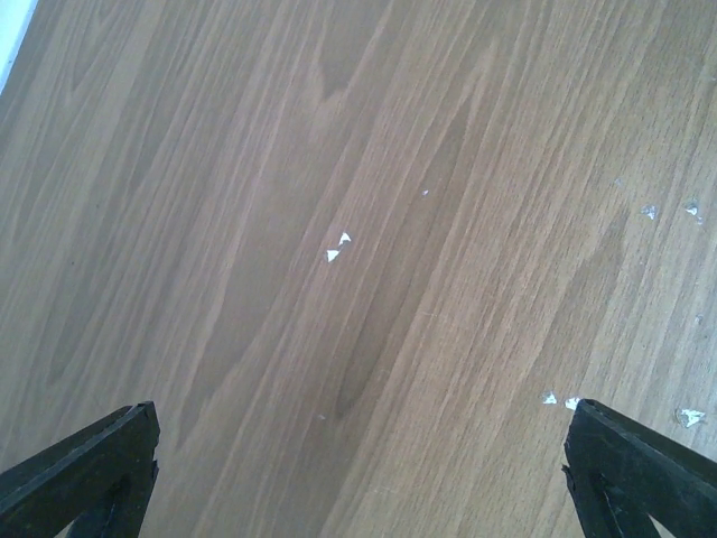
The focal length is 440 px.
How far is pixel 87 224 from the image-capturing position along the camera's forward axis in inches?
10.05

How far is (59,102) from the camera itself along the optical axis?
0.273 metres

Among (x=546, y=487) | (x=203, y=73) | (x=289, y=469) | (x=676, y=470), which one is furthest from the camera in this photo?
(x=203, y=73)

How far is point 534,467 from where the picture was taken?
0.178 metres

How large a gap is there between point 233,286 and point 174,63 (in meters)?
0.138

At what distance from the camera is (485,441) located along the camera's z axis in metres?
0.185

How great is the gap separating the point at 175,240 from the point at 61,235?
3.19 inches

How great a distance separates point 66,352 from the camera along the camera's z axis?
248 millimetres

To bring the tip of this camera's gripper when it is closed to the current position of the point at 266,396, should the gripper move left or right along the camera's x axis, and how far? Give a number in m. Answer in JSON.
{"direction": "left", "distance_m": 0.045}

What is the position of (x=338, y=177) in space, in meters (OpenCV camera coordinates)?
(-0.009, -0.047, 0.217)

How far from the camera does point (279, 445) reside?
0.208 m

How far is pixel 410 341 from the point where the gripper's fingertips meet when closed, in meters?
0.105

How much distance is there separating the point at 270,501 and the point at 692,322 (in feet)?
0.646

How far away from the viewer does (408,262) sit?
0.665ft

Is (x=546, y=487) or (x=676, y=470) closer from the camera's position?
(x=676, y=470)

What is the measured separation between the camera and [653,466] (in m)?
0.067

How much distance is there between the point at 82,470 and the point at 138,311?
184mm

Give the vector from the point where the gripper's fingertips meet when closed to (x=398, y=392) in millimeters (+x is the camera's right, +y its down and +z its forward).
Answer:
(18, 19, 102)

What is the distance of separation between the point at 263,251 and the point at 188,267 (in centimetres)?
4.4

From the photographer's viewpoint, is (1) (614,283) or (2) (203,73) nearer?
(1) (614,283)

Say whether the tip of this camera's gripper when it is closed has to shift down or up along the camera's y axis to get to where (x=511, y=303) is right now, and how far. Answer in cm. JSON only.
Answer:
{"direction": "up", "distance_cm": 2.2}

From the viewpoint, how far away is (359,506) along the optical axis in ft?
0.640

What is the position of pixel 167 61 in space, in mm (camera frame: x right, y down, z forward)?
(-111, -124, 255)

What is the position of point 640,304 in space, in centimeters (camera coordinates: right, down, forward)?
(11.4, 1.2, 17.6)

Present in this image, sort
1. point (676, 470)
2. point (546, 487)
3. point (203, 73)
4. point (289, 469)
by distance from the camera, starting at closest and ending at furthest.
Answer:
point (676, 470) → point (546, 487) → point (289, 469) → point (203, 73)

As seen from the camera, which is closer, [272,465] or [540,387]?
[540,387]

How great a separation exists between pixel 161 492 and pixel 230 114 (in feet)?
0.659
